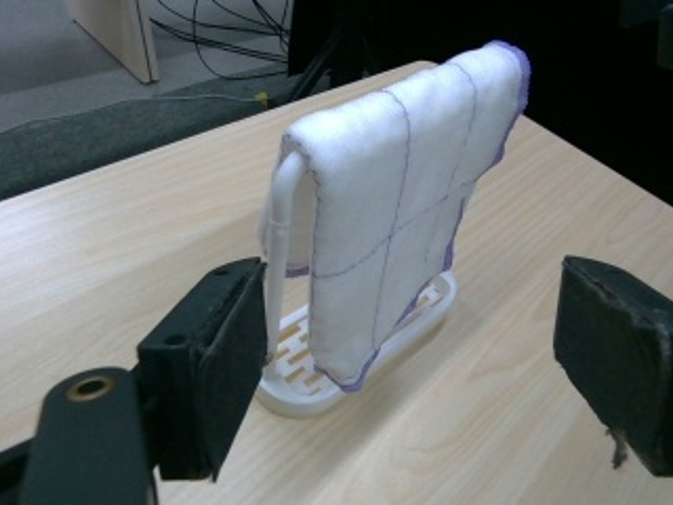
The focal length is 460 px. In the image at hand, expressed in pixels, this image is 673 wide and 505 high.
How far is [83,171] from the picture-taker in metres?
1.294

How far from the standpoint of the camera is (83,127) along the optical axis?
4.635 ft

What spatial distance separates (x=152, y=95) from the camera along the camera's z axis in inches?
61.60

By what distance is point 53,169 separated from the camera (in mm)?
1281

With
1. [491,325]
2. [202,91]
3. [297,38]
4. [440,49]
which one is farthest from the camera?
[202,91]

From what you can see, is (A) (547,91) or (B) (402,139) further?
(A) (547,91)

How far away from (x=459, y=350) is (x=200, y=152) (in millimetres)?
294

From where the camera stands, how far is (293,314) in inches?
12.57

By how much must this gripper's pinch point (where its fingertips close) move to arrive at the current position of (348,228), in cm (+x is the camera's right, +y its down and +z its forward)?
(-1.5, -1.7, 5.9)

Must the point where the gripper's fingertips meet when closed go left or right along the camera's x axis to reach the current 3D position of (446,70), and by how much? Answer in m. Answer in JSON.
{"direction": "right", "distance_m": 0.027}

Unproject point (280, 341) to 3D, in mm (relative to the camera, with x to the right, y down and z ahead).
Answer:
(-36, 59, 306)

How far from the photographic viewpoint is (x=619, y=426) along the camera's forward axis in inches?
2.91

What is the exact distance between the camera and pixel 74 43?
5.630ft

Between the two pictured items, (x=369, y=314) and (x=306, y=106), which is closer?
(x=369, y=314)

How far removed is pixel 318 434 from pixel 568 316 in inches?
8.75

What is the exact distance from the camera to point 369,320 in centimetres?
23.2

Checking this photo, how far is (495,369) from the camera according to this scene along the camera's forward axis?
12.75 inches

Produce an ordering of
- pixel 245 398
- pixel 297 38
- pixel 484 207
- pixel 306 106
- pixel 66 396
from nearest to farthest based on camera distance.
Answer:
pixel 66 396
pixel 245 398
pixel 484 207
pixel 306 106
pixel 297 38

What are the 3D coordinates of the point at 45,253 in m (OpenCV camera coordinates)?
(-0.208, 0.001, 0.345)

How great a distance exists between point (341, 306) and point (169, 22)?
2.067m

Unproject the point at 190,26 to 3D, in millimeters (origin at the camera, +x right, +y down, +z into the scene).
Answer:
(-590, -922, 1909)

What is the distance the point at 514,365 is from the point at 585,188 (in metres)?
0.266

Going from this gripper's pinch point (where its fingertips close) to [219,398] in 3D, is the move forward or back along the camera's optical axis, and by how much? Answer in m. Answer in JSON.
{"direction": "back", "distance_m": 0.037}

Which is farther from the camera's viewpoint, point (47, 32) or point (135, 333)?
point (47, 32)

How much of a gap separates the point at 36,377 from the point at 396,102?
0.266 metres

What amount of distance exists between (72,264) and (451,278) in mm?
275

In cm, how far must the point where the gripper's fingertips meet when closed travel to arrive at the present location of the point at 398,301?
14.1
